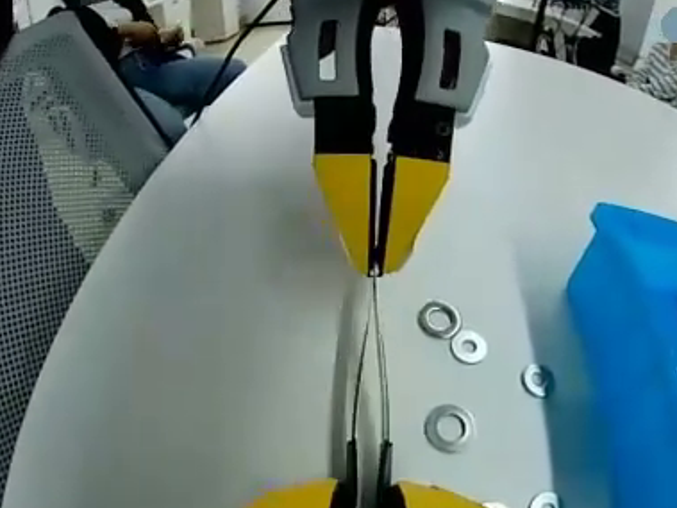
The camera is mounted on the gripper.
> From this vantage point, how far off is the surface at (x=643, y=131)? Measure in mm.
376
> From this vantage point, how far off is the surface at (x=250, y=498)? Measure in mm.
109
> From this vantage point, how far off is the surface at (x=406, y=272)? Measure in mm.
181
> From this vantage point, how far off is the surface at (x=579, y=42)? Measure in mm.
1623
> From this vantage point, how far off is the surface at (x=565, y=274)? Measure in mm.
182
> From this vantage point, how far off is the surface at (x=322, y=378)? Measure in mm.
143
